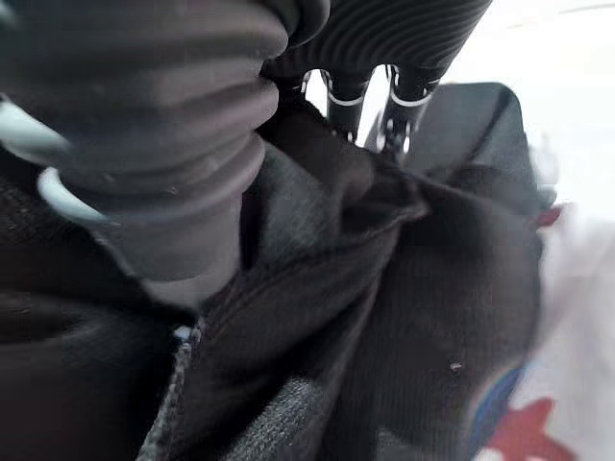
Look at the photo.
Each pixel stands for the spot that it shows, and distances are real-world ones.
<question>Give an estimate of the distance between point (432, 60) and point (378, 35). No need to be exact.</question>
<answer>0.02 m</answer>
<question>Point (110, 64) and point (554, 417): which one is nearer to the camera?</question>
<answer>Point (110, 64)</answer>
<question>Check whether the distance from the camera to point (606, 430) exceeds 0.2 m. True or false?</question>
<answer>False</answer>
<question>Distance from point (554, 417) to point (110, 64)? No need to be exact.</question>
<answer>0.16 m</answer>
<question>Estimate, in the real 3D scene, the distance from point (246, 60) to point (606, 430). No need to be exact.</question>
<answer>0.15 m</answer>
<question>What's the depth to point (432, 60)? No need to be exact.</question>
<answer>0.08 m</answer>
<question>Can you tell me whether point (246, 60) or point (454, 56) is closer to the camera?</question>
<answer>Point (246, 60)</answer>
<question>Point (378, 35) — depth? No need to be exact.</question>
<answer>0.07 m</answer>
